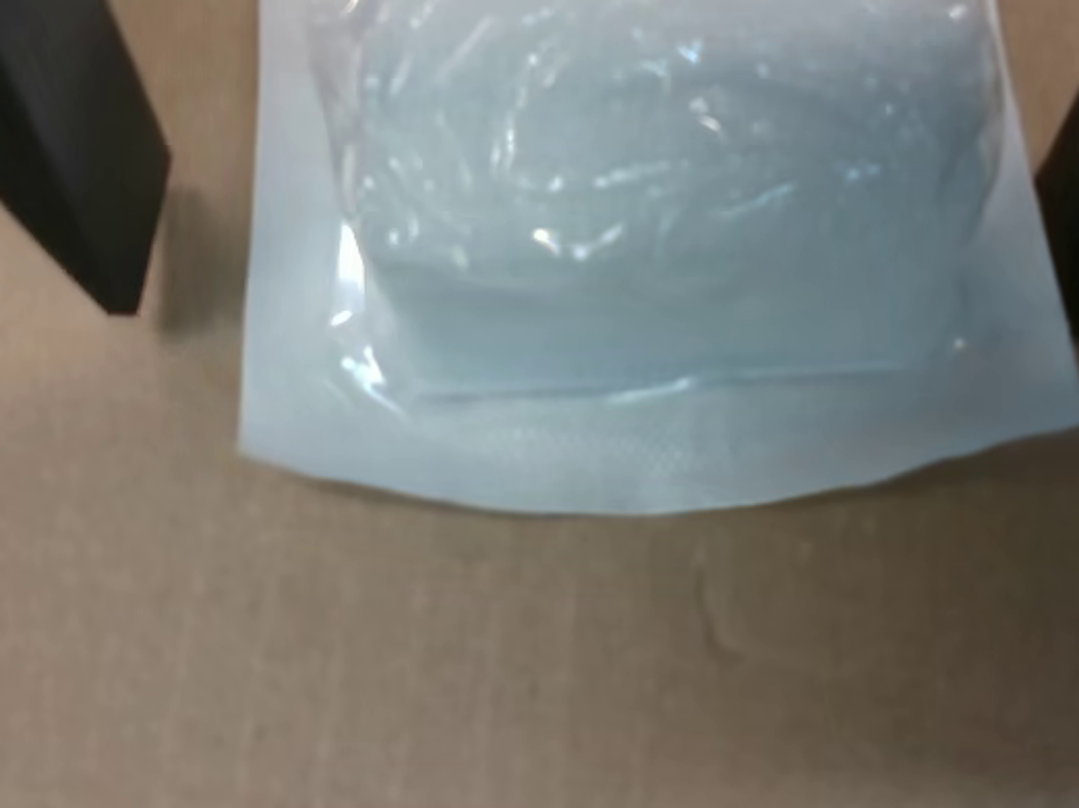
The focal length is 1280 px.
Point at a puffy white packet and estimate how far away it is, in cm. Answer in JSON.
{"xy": [667, 216], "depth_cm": 9.4}
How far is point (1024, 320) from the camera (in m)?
0.112
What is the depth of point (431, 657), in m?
0.106
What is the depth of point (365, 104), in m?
0.096
